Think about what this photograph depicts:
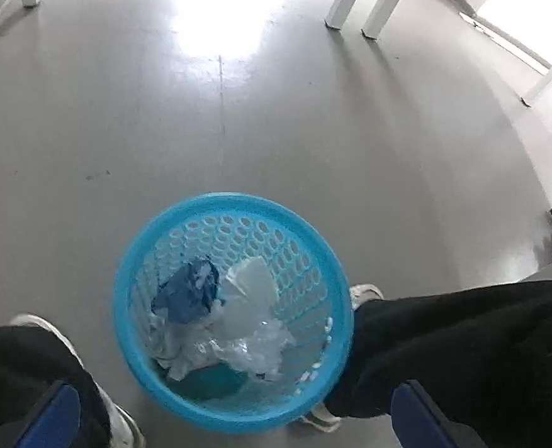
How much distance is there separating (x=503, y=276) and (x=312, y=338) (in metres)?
0.738

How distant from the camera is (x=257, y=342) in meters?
0.496

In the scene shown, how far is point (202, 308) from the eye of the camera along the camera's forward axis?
20.48 inches

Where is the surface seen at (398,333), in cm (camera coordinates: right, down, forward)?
(14.8, 12.7, 43.3)

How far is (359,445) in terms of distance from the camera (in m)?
0.594

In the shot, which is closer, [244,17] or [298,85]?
[298,85]

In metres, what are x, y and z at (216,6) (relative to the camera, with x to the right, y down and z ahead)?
(-0.173, -0.727, 1.123)

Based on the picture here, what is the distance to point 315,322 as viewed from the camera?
48.2 centimetres

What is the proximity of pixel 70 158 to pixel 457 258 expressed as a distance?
91.4 cm

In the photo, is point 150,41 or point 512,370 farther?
point 150,41

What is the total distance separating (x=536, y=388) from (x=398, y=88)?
1129mm

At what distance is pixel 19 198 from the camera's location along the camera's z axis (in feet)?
2.039

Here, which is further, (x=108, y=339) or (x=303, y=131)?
(x=303, y=131)

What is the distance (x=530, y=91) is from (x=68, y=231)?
6.848 ft

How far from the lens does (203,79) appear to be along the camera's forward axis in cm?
91.5

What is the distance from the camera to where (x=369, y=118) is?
3.398ft

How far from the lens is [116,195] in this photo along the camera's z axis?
2.257 feet

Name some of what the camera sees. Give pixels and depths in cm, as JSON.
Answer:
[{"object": "grey floor", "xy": [167, 116], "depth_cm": 81.9}, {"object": "white shoe", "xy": [119, 430], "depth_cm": 42.7}, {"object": "blue basket", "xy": [233, 217], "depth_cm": 47.6}]
